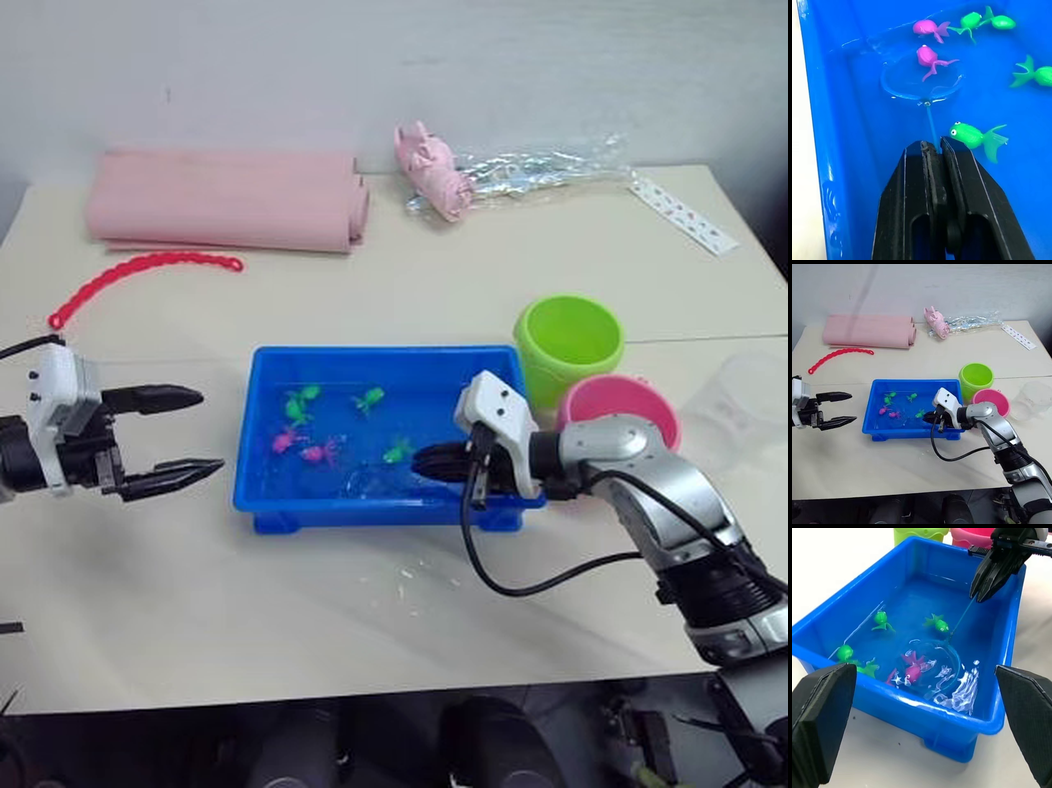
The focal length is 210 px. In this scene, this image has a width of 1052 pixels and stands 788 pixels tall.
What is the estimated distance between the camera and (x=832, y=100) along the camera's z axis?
0.382ft

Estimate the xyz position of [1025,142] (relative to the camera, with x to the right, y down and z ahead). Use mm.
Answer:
(76, 9, 155)

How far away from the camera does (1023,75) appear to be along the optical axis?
7.19 inches

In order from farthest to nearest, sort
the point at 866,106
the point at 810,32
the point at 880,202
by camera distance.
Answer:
the point at 866,106, the point at 810,32, the point at 880,202

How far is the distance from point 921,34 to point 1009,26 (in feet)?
0.289

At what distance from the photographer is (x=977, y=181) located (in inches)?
2.48

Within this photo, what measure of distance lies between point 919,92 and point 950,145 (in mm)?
106

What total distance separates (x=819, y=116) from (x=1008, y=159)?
12.2 cm

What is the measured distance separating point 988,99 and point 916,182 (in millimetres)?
131

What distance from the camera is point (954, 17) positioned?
0.224 meters

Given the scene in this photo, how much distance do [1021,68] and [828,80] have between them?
15.8 cm

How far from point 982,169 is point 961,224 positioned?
0.060 ft

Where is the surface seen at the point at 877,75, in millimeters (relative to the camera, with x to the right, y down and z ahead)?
(-41, -50, 193)

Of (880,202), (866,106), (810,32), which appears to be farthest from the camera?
(866,106)

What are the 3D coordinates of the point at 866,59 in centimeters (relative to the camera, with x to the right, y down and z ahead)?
(-5.4, -6.8, 20.3)

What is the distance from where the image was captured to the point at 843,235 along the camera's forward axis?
0.147 metres

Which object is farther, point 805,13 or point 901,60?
point 901,60

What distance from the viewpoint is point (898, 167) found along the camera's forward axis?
0.227 feet

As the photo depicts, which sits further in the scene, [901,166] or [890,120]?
[890,120]

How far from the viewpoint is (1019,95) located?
0.574 ft

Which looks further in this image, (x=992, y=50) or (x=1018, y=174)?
(x=992, y=50)

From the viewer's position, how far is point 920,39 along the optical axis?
0.212 meters

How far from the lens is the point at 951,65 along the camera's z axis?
19.5 cm
